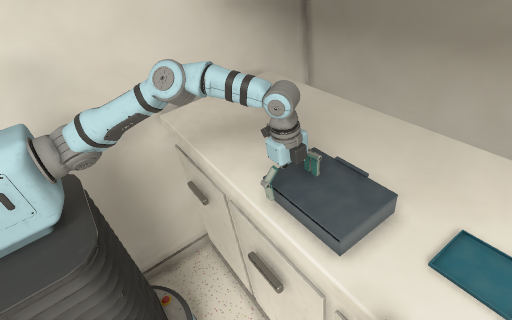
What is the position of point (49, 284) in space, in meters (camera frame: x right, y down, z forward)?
(-0.435, 0.262, 0.628)

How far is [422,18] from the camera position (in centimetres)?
107.7

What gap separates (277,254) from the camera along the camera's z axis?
817 mm

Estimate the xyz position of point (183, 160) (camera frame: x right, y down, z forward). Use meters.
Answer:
(-0.320, 0.002, 1.315)

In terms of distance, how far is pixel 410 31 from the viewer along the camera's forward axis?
3.719 ft

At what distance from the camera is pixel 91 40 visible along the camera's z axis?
105.0 centimetres

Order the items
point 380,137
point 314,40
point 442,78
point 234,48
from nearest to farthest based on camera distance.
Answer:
point 380,137 → point 442,78 → point 234,48 → point 314,40

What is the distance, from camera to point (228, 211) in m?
1.076

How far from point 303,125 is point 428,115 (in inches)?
22.83

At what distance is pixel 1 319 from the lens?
0.601 meters

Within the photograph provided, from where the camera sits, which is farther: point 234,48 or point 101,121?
point 234,48

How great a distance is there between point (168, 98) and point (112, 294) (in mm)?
531

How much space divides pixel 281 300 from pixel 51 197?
75.2cm

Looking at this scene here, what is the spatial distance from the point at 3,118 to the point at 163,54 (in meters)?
0.593

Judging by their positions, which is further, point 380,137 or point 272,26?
point 272,26

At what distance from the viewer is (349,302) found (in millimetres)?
561

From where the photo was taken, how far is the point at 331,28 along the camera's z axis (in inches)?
56.53

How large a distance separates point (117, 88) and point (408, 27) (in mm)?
1145

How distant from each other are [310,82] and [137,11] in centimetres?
99.7

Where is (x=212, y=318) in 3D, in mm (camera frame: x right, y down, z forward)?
(-213, 775, 1457)

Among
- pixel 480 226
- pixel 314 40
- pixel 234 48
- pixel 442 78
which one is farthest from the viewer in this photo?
pixel 314 40

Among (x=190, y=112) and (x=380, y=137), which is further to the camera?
(x=190, y=112)

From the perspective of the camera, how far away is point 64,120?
110.9cm
